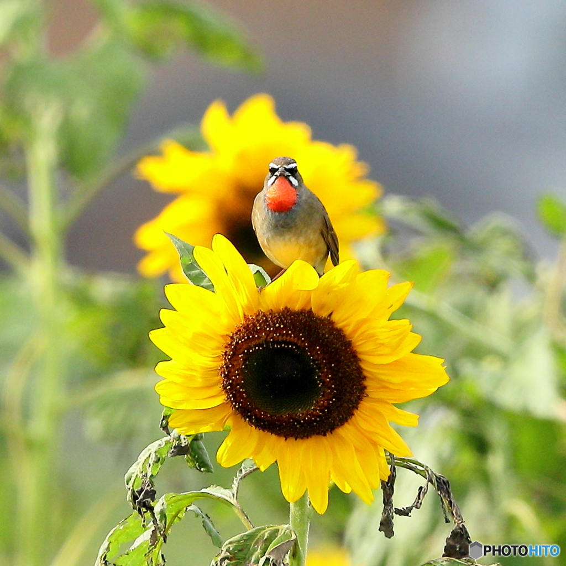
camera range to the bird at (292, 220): 95 cm.
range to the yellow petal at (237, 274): 89 cm.
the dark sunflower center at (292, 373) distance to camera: 91 cm.
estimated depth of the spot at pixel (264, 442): 92 cm.
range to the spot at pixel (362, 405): 91 cm.
